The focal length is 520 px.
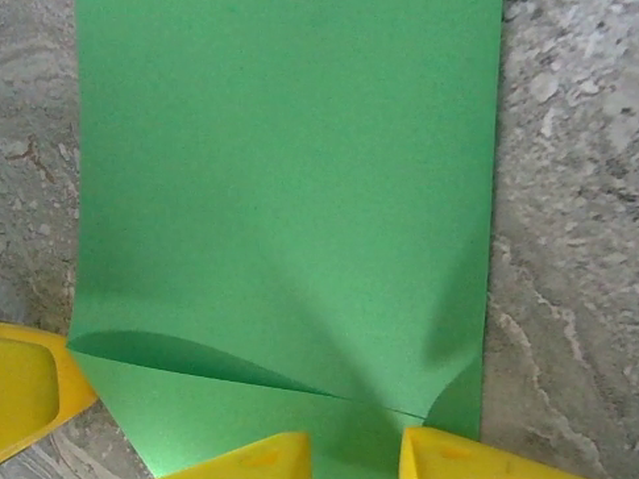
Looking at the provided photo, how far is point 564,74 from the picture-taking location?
0.241 ft

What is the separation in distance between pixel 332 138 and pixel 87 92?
0.068 meters

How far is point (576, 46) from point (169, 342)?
0.099 m

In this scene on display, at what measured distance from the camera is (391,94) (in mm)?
87

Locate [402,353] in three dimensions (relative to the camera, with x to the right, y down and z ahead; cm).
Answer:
(1.5, 2.0, 9.0)

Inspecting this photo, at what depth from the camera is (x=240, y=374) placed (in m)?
0.110

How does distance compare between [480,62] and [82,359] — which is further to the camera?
[82,359]

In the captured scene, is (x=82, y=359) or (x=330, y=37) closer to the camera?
(x=330, y=37)

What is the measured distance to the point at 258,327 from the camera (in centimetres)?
10.6

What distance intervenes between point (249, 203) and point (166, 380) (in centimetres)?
4.8

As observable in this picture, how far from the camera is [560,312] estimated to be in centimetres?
7.7

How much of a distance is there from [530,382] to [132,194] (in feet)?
0.308

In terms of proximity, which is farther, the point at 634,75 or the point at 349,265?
the point at 349,265

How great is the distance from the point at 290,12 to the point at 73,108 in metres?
0.065

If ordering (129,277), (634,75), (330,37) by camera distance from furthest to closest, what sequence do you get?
(129,277), (330,37), (634,75)

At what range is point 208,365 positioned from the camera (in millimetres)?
114

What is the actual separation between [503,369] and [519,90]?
0.146ft

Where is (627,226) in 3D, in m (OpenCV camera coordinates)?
(0.044, -0.002, 0.071)

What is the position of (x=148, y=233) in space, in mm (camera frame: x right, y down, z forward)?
(-39, -1, 120)

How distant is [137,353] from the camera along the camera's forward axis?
12.4cm

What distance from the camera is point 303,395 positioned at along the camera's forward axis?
10.1 cm

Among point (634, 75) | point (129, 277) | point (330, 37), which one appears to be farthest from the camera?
point (129, 277)

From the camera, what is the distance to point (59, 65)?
131 millimetres
